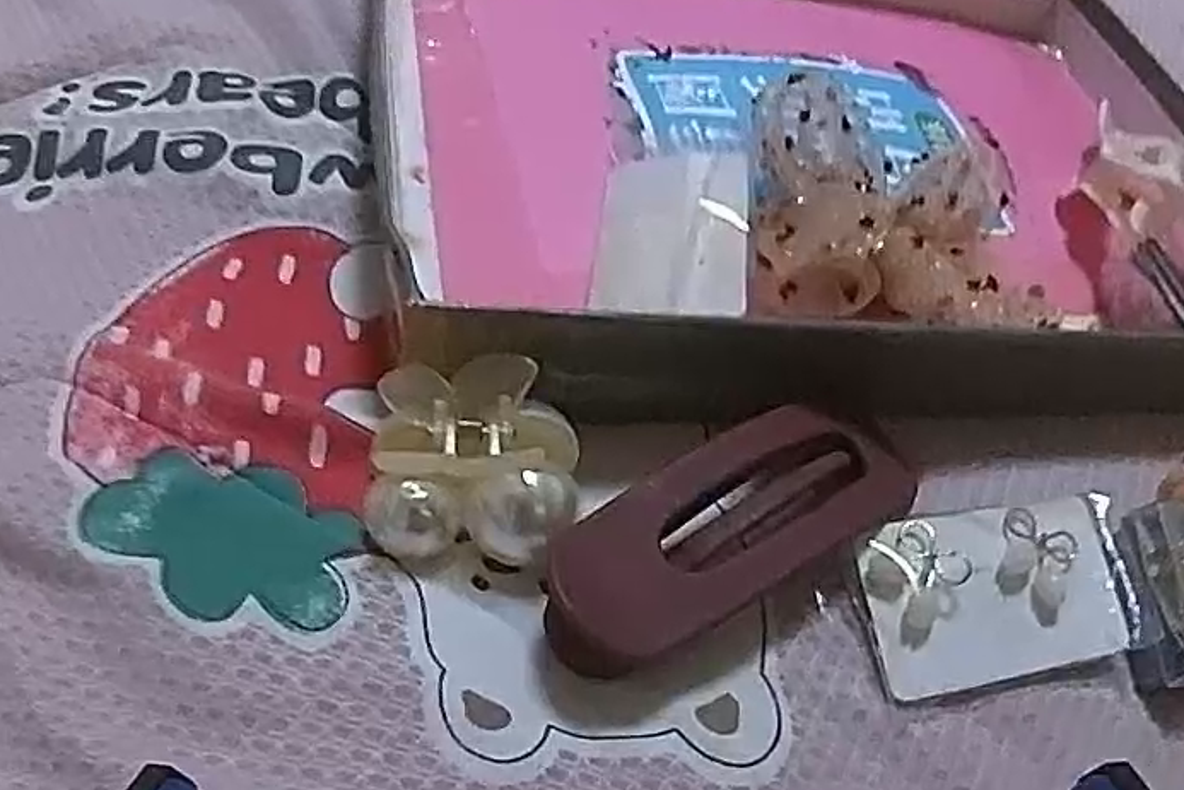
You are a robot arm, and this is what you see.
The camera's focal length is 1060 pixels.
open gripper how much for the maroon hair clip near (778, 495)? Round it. Best guess: 3cm.
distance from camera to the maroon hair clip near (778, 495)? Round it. Around 22cm.
